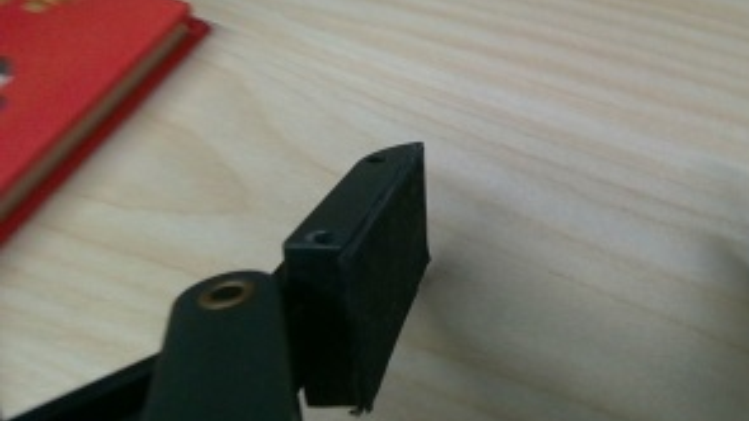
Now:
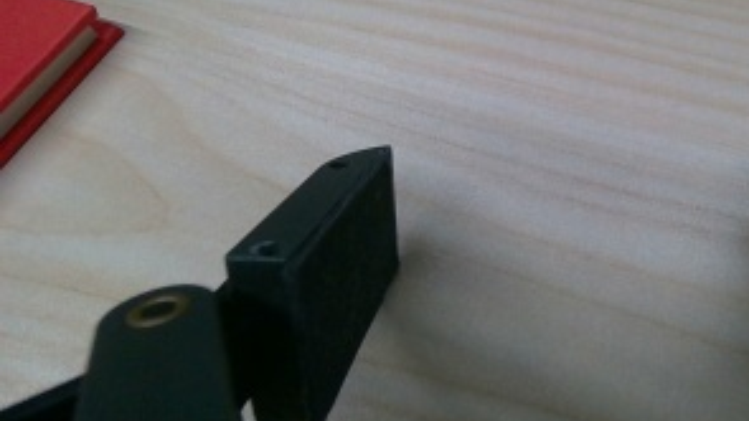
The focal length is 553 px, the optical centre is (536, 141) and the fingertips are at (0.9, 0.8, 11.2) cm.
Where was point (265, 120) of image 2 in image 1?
[336, 116]
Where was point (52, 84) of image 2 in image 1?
[147, 73]
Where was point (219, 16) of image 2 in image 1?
[299, 19]
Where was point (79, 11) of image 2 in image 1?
[174, 7]
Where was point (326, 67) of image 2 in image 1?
[393, 70]
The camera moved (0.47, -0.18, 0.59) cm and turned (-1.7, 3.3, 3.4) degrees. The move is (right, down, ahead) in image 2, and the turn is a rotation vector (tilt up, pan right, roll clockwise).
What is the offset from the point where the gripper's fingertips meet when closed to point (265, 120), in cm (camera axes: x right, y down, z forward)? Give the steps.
Match in image 1: (336, 116)
Lens distortion: small
With the camera's turn undone = (336, 116) rotated by (1.7, -3.3, -3.4) degrees = (297, 112)
Disparity in x = 297 - 265 = 32 px
Pixels from centre = 297 - 536 = -239 px
Depth = (focal length * move right - pixels from centre * move ahead) / disparity = (553 * 0.47 - (-239) * 0.59) / 32 = (259.91 - (-141.01)) / 32 = 400.92 / 32 = 12.5 cm
Right of the camera = (x - centre x) * depth / focal length = (265 - 536) * 12.5 / 553 = -6.1 cm
Down from the camera = (y - centre y) * depth / focal length = (120 - 141) * 12.5 / 553 = -0.5 cm
From the fingertips = (right, down, depth) - fingertips = (-6.1, -0.5, 12.5) - (0.9, 0.8, 11.2) = (-7.0, -1.3, 1.3) cm
Between the fingers? no
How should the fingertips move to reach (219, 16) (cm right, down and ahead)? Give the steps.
Match in image 1: (299, 19)
Lens distortion: small
With the camera's turn undone = (299, 19) rotated by (1.7, -3.3, -3.4) degrees = (251, 14)
Disparity in x = 251 - 219 = 32 px
Pixels from centre = 251 - 536 = -285 px
Depth = (focal length * move right - pixels from centre * move ahead) / disparity = (553 * 0.47 - (-285) * 0.59) / 32 = (259.91 - (-168.15)) / 32 = 428.06 / 32 = 13.4 cm
Right of the camera = (x - centre x) * depth / focal length = (219 - 536) * 13.4 / 553 = -7.7 cm
Down from the camera = (y - centre y) * depth / focal length = (16 - 141) * 13.4 / 553 = -3.0 cm
From the fingertips = (right, down, depth) - fingertips = (-7.7, -3.0, 13.4) - (0.9, 0.8, 11.2) = (-8.6, -3.8, 2.2) cm
Between the fingers? no
